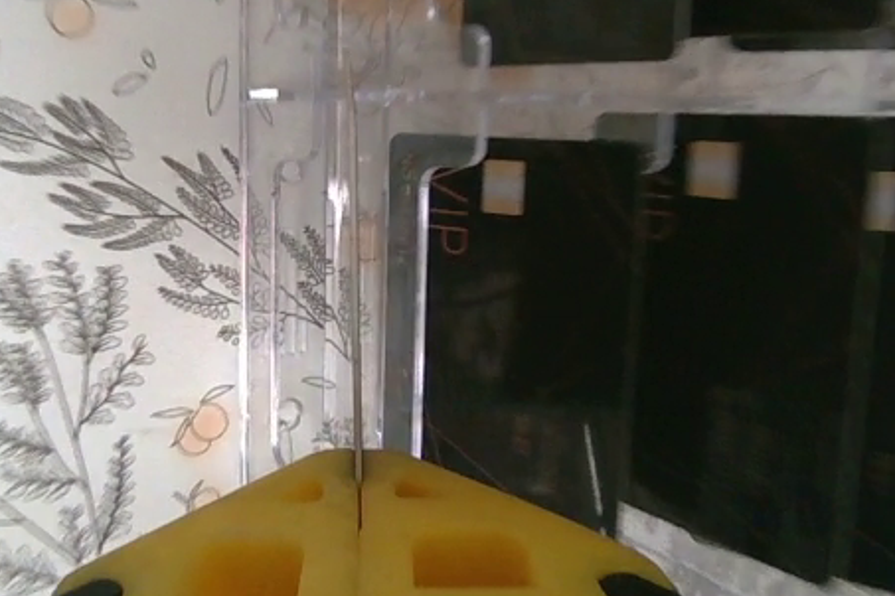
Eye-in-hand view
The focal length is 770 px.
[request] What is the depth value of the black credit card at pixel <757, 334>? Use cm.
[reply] 14.5 centimeters
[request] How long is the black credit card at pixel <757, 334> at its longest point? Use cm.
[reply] 8.5 centimeters
